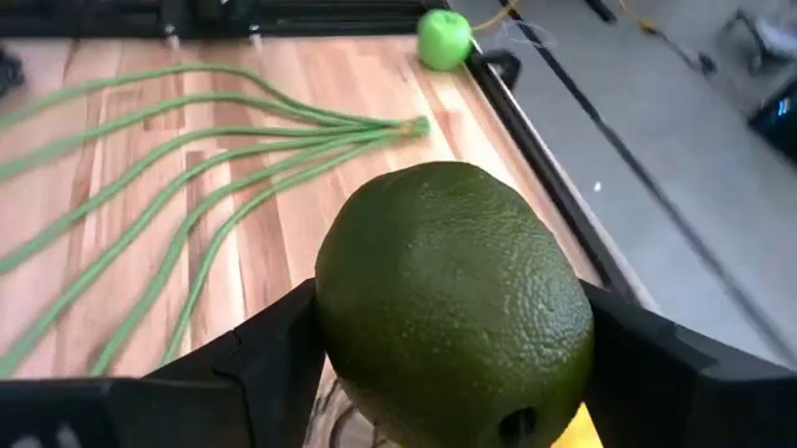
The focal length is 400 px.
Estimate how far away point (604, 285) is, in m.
0.444
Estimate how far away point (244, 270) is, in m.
0.379
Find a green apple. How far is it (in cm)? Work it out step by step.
Location: (443, 26)
Endpoints: (417, 39), (471, 39)
Size in the image = 471 - 417 = 54 px
Actual size ~ 7.8 cm
Depth = focal length * actual size / size in the image = 400 * 7.8 / 54 = 57.8 cm
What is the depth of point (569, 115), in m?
2.090
